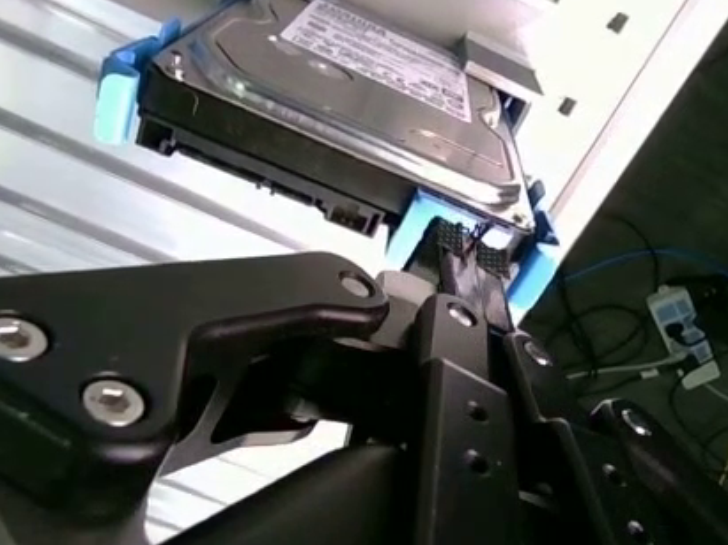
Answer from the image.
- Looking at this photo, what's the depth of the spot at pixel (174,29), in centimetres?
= 18.5
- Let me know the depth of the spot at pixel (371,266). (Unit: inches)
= 14.2
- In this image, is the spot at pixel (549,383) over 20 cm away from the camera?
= No
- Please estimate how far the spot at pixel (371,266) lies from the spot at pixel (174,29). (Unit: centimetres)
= 19.3
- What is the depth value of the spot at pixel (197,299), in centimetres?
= 9.4
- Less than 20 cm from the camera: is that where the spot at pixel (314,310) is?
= Yes
